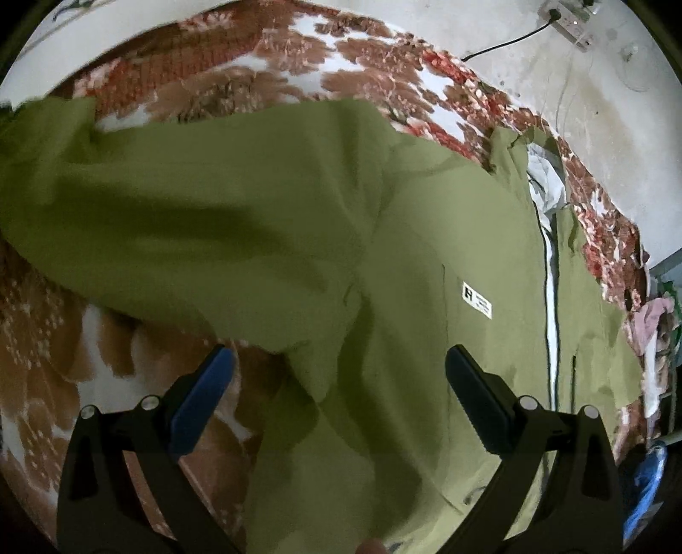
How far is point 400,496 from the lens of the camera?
127 mm

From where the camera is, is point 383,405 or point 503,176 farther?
point 503,176

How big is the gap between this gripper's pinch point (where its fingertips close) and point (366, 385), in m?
0.041

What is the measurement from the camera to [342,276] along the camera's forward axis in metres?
0.178

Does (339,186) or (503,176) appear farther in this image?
(503,176)

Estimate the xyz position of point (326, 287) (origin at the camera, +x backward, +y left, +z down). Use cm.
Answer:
(-17.0, 0.9, 0.6)

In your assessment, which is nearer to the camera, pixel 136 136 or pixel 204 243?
pixel 204 243

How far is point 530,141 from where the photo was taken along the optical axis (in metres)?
0.427

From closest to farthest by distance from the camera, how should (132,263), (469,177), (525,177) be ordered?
(132,263) → (469,177) → (525,177)

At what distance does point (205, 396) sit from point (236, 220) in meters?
0.122

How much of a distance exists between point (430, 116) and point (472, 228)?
0.829 ft

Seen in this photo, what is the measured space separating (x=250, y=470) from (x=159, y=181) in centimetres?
22.3

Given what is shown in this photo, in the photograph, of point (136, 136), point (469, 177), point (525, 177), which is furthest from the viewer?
point (525, 177)

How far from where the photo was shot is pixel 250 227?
0.169 m

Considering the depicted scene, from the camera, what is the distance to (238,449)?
133 millimetres

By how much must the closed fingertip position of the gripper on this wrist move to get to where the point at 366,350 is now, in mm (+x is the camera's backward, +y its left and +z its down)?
(-33, -15, 9)

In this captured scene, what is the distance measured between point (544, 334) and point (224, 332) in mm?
361

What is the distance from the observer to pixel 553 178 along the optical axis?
37.6cm

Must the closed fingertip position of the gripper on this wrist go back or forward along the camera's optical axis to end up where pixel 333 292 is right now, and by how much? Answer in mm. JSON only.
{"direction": "forward", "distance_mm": 41}

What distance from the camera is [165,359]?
133 millimetres

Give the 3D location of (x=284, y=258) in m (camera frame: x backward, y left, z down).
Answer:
(-0.168, 0.037, -0.012)

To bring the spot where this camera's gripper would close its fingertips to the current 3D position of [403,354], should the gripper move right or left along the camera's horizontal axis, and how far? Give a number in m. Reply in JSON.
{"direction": "right", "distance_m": 0.041}

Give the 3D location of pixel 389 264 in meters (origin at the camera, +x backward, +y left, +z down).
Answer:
(-0.199, -0.037, -0.010)

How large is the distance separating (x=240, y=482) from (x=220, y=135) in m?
0.288

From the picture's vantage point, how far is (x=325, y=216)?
0.193 metres

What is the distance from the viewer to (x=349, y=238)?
19.4 cm

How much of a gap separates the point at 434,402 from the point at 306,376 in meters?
0.095
